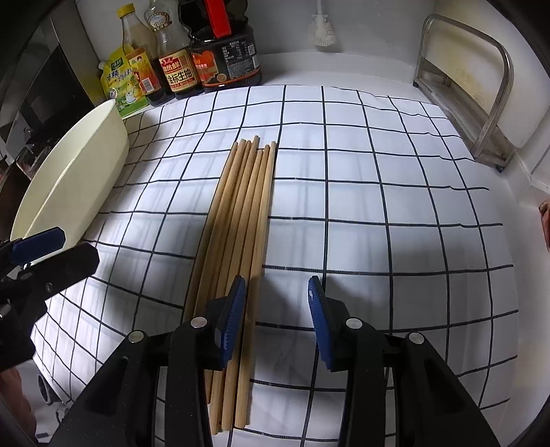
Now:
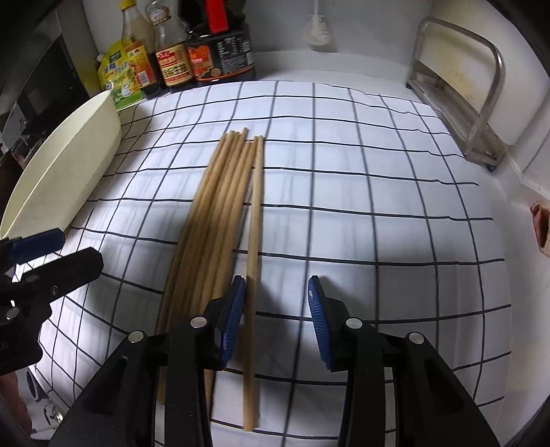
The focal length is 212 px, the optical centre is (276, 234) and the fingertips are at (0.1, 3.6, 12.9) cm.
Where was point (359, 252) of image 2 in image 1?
[374, 263]
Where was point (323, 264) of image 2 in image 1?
[339, 276]
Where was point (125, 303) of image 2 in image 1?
[144, 317]
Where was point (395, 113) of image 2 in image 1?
[405, 116]
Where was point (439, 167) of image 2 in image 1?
[450, 172]
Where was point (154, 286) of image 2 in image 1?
[173, 301]
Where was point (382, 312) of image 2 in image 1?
[395, 322]
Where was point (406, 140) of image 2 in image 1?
[417, 145]
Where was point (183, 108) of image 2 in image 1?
[191, 115]
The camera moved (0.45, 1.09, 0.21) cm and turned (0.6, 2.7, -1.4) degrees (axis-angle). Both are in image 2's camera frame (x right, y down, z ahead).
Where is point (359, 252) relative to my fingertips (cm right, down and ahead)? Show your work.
Same point in image 1: (374, 263)
Lens distortion: too large to triangulate
Depth ≈ 13.2 cm
Right of the camera ≈ 5.5 cm
Down from the camera ≈ 1.2 cm
From the fingertips = (right, down, depth) − fingertips = (5.5, 1.2, 13.2) − (0.1, 3.6, 12.9) = (5.4, -2.4, 0.3) cm
Between the fingers? no
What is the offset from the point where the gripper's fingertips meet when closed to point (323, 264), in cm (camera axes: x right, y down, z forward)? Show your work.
Same point in image 1: (339, 276)
Lens distortion: too large to triangulate
Depth ≈ 13.1 cm
Right of the camera = (x − centre x) × depth / focal length = (323 − 276) × 13.1 / 212 = 2.9 cm
Down from the camera = (y − centre y) × depth / focal length = (264 − 234) × 13.1 / 212 = 1.9 cm
From the fingertips = (right, down, depth) − fingertips = (2.9, 1.9, 13.1) − (0.1, 3.6, 12.9) = (2.8, -1.7, 0.2) cm
Between the fingers? maybe
